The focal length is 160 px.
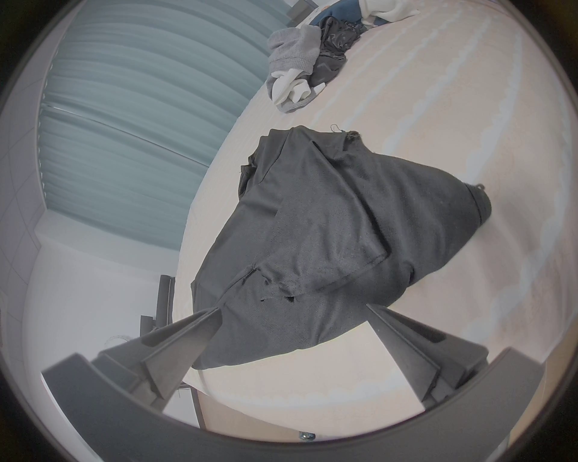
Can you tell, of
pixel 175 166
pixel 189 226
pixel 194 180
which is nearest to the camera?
pixel 189 226

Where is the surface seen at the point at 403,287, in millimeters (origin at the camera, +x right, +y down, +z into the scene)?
(80, 39, 90)

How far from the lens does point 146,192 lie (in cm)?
141.3

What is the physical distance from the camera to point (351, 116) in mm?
170

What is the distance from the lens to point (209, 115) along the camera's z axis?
1.12 metres

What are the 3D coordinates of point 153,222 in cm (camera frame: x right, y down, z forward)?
(-185.6, -11.7, 172.4)

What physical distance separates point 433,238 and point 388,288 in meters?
0.05

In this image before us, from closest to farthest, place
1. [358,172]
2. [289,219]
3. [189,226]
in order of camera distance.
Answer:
[358,172]
[289,219]
[189,226]

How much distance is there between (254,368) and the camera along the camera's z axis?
0.567 feet

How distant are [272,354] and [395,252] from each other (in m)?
0.17

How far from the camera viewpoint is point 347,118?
17.4 centimetres

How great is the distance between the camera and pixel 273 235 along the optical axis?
21.2cm

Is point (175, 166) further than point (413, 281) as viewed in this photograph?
Yes

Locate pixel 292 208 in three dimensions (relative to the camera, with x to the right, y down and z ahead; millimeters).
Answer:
(5, -28, 198)

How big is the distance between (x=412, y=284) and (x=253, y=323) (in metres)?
0.19

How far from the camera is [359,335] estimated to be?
10.2 cm

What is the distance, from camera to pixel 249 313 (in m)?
0.21

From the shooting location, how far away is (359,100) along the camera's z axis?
0.543ft

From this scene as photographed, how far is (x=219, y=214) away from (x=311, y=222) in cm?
37.5

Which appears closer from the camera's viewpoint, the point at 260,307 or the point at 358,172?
the point at 358,172

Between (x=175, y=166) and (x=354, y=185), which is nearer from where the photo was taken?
(x=354, y=185)

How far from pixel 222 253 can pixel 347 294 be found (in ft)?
0.95

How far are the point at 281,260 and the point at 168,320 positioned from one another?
96.84 inches
